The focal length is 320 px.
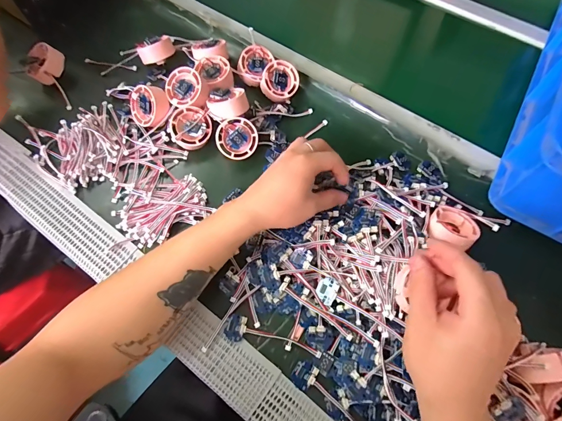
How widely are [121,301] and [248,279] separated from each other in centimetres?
13.3

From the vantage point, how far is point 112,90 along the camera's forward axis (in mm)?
482

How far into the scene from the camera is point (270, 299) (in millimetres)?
363

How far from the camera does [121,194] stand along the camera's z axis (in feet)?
1.36

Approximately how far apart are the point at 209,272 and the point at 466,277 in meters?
0.23

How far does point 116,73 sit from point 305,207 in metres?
0.40

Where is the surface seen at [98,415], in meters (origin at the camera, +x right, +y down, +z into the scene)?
(-0.252, 0.284, 0.442)

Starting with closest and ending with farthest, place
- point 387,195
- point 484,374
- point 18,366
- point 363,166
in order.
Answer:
point 484,374 < point 18,366 < point 387,195 < point 363,166

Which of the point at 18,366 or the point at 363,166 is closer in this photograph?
the point at 18,366

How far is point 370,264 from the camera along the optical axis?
0.34 metres

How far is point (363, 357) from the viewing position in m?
0.33

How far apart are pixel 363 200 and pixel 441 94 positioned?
537mm

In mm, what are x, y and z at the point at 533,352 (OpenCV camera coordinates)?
(241, 135, 307)

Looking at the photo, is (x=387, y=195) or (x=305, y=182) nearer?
(x=305, y=182)

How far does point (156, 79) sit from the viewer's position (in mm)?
508

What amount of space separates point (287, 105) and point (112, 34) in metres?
0.41

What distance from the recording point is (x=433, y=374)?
238 millimetres

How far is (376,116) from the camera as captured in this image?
1.538 feet

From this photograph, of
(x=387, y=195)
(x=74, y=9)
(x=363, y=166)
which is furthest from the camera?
(x=74, y=9)

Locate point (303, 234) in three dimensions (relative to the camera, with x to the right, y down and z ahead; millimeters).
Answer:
(26, 28, 371)

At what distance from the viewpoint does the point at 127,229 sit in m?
0.39

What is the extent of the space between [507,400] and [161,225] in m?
0.39

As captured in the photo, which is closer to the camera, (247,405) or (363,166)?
(247,405)
